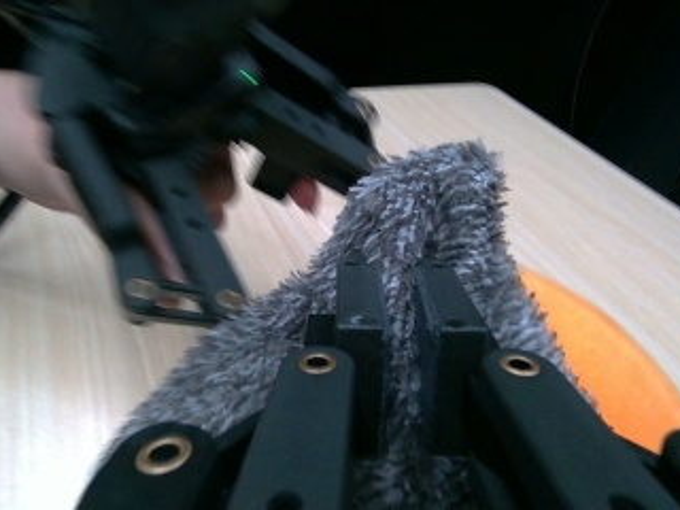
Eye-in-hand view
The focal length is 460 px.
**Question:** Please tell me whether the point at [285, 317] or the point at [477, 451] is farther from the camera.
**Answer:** point at [285, 317]

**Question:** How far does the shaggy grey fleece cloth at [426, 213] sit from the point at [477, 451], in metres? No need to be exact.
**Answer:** 0.06

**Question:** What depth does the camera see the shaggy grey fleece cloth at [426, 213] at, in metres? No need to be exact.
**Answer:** 0.11

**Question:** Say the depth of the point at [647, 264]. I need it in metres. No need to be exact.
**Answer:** 0.39

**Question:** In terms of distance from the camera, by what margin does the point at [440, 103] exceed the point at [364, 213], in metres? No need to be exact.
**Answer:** 0.48

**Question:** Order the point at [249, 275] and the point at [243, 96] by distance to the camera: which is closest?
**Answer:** point at [243, 96]

